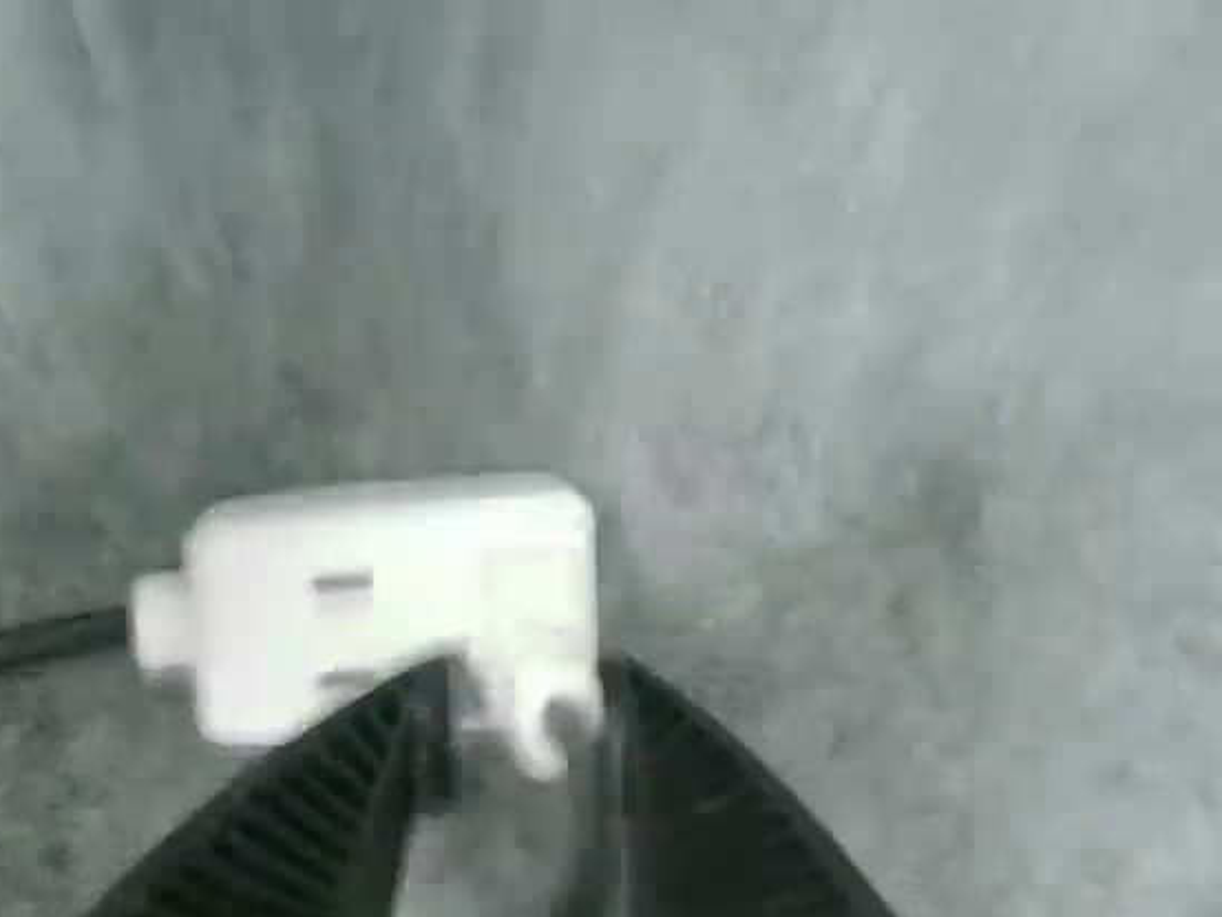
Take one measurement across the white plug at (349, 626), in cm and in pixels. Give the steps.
Actual span ≈ 6.2 cm
Endpoints: (129, 626), (597, 626)
Apparent span = 597 - 129 = 468 px
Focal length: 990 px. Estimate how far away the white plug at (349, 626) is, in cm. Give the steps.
Distance from the camera = focal length · actual span / apparent span = 990 · 6.2 / 468 = 13.1 cm
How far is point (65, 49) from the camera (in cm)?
12.9
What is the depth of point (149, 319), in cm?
13.4
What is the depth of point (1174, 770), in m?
0.171
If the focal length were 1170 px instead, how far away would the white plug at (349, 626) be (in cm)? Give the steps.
Distance from the camera = focal length · actual span / apparent span = 1170 · 6.2 / 468 = 15.5 cm
